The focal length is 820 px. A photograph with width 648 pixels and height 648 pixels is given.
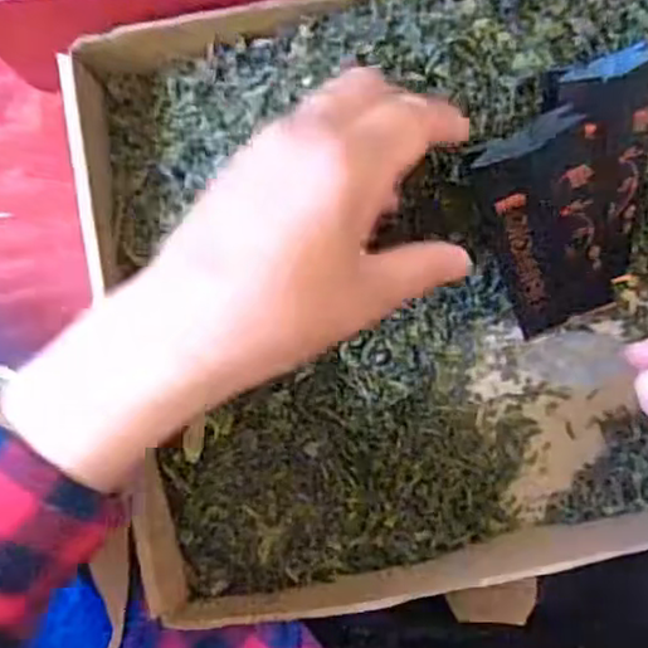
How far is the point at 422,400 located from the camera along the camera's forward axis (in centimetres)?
43.6

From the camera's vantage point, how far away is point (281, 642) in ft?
1.634

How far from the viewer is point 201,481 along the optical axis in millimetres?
407

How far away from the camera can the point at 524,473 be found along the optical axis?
43.4 centimetres

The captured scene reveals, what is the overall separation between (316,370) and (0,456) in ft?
0.623

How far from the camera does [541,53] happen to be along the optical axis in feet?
1.202

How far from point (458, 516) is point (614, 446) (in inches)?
3.82

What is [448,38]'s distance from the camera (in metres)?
0.363

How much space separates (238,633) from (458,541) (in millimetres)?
173

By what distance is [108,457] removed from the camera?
0.272 m

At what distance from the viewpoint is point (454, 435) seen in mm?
436

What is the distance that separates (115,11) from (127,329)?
0.202 m

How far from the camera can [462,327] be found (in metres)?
0.443

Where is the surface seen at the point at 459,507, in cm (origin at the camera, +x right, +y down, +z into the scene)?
(7.2, 9.7, 41.4)

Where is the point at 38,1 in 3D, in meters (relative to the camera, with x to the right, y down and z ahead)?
(-0.126, -0.144, 0.409)

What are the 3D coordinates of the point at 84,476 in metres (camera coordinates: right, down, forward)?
(-0.074, 0.050, 0.270)
